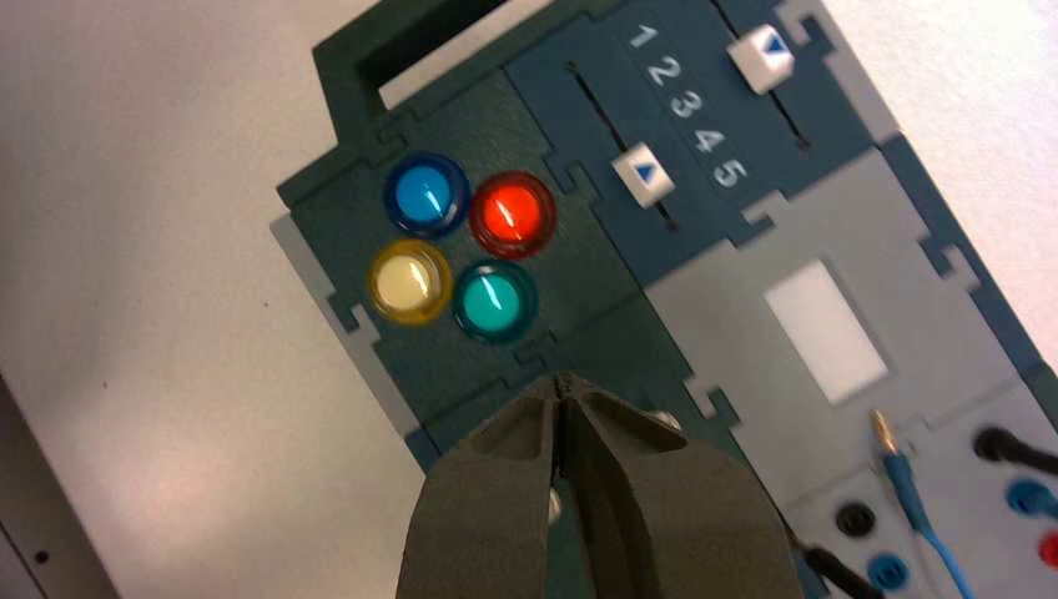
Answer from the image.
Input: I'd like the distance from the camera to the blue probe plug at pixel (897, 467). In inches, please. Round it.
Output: 7
